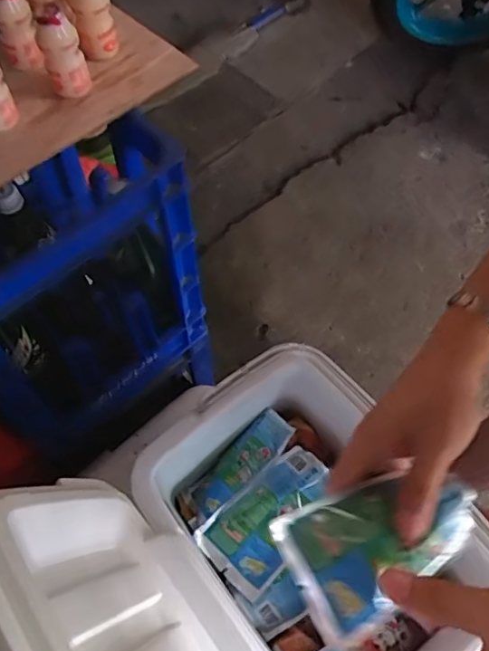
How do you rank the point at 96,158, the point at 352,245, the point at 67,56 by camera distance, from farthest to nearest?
the point at 352,245
the point at 96,158
the point at 67,56

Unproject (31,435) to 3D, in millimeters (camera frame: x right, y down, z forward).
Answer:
(-267, 137, 699)

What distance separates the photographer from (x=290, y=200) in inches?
58.43

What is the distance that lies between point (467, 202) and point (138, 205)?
3.814 feet

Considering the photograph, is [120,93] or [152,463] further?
[120,93]

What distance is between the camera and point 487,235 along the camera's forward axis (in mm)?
1407

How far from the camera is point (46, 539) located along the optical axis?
1.126ft

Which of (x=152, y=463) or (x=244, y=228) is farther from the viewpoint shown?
(x=244, y=228)

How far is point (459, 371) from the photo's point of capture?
1.190 feet

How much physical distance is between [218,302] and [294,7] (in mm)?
1154

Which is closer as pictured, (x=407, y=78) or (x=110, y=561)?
(x=110, y=561)

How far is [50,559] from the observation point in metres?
0.344

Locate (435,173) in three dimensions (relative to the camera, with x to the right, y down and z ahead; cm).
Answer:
(52.4, -41.9, 152.5)

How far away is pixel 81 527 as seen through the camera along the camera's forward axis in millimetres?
380

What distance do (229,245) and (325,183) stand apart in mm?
362

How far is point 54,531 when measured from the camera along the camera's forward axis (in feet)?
1.158

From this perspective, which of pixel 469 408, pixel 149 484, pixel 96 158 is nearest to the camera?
pixel 469 408

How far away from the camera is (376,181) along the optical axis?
1.534m

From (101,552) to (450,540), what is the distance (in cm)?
24.0

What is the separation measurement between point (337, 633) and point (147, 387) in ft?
1.834

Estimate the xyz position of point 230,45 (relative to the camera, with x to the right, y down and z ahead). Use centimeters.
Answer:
(-4.3, -86.9, 171.9)

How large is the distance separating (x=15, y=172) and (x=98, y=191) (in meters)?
0.227

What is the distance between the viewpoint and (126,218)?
0.547m
